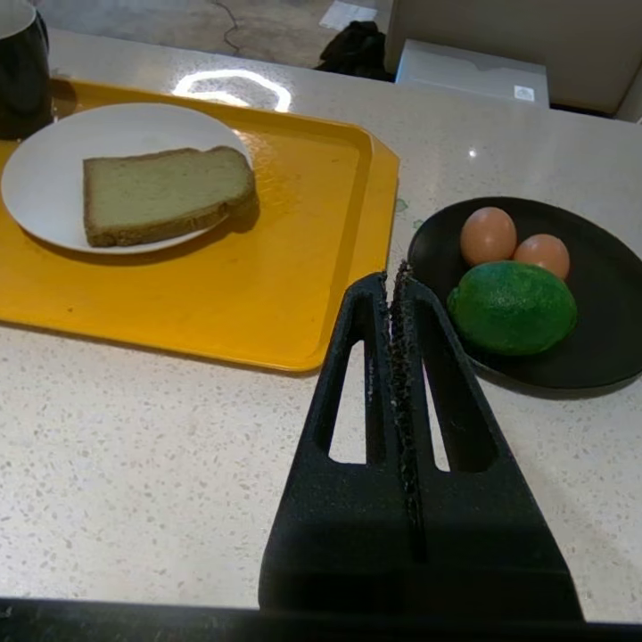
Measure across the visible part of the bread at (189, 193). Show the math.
Physical size ≈ 13.1 cm
Endpoints: (83, 204), (253, 187)
Size in pixels = sqrt((253 - 83)^2 + (204 - 187)^2) = 171 px
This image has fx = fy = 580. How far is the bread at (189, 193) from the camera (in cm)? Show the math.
Depth = focal length * physical size / size in pixels = 580 * 13.1 / 171 = 44.4 cm
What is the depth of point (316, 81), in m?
0.645
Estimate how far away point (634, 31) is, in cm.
188.8
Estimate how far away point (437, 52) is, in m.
1.962
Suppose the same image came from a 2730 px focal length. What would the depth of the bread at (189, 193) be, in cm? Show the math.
Depth = focal length * physical size / size in pixels = 2730 * 13.1 / 171 = 209.1 cm
